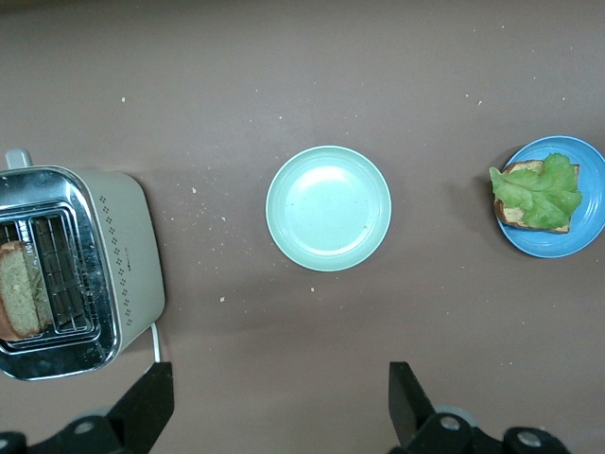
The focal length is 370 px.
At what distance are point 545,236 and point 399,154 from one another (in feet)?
0.934

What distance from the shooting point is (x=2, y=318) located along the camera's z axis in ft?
1.219

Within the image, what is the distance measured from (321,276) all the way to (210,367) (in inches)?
9.75

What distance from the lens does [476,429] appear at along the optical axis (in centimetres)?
10.3

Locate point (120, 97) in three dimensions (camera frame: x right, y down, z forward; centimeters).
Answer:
(-29.0, -20.9, 57.0)

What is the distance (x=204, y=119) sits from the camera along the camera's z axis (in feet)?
1.899

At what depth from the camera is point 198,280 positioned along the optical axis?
0.608 m

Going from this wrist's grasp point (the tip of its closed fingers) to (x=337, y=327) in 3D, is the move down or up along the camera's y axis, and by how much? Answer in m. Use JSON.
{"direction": "down", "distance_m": 0.103}

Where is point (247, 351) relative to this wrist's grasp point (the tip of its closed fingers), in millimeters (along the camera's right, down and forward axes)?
(-89, 143, 461)

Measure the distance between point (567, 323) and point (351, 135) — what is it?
0.503 meters

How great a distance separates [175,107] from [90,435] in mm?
557

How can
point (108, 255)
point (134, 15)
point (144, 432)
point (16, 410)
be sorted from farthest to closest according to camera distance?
point (16, 410) > point (134, 15) > point (108, 255) > point (144, 432)

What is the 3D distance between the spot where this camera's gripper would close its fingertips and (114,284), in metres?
0.348

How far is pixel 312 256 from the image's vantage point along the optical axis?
0.599 m

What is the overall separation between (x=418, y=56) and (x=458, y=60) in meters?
0.066

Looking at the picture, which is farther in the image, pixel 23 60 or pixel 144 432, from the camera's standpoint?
pixel 23 60

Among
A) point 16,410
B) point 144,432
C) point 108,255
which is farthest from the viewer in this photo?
point 16,410

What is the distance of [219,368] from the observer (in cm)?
62.7

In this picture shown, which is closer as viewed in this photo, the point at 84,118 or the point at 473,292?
the point at 84,118

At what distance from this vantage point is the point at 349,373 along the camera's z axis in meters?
0.636

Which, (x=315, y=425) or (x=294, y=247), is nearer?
(x=294, y=247)

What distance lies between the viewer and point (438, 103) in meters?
0.589

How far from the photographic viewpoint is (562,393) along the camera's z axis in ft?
2.148

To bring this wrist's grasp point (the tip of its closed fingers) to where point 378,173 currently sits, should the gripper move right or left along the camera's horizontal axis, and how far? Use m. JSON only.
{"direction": "right", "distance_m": 0.125}

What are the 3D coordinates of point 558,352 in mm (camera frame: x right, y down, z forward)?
(450, 215, 646)

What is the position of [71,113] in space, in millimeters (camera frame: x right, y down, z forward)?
(-368, -186, 570)

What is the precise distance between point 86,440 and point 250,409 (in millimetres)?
598
